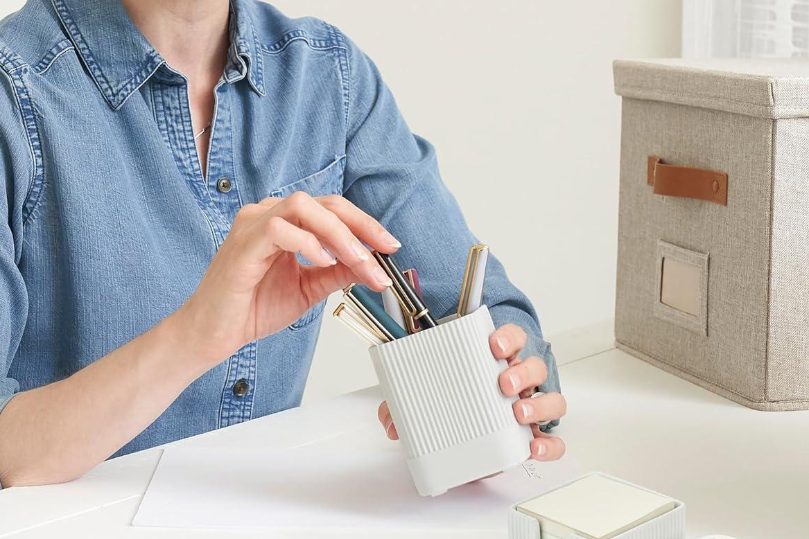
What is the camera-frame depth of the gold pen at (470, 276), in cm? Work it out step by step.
Edge pixels: (480, 243), (466, 316)
Real size parallel to the image plane ~ 4.3 cm
Size in the image = sqrt((480 - 466)**2 + (316 - 243)**2) = 74 px
Focal length ~ 1180 px
Distance = focal length * real size / size in the image = 1180 * 4.3 / 74 = 68.6 cm
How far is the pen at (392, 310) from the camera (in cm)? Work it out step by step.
Edge pixels: (388, 287), (406, 334)
Real size parallel to the image plane ~ 2.9 cm
Size in the image = sqrt((406 - 388)**2 + (334 - 287)**2) = 50 px
Distance = focal length * real size / size in the image = 1180 * 2.9 / 50 = 68.4 cm
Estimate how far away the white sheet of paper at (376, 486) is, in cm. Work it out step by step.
Edge pixels: (148, 483), (551, 488)
Real size parallel to the image plane ~ 24.1 cm
Size in the image = sqrt((551 - 148)**2 + (488 - 483)**2) = 403 px
Distance = focal length * real size / size in the image = 1180 * 24.1 / 403 = 70.6 cm
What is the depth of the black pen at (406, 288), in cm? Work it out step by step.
Edge pixels: (377, 251), (418, 332)
Real size parallel to the image plane ~ 5.3 cm
Size in the image = sqrt((418 - 377)**2 + (332 - 251)**2) = 91 px
Distance = focal length * real size / size in the image = 1180 * 5.3 / 91 = 68.7 cm
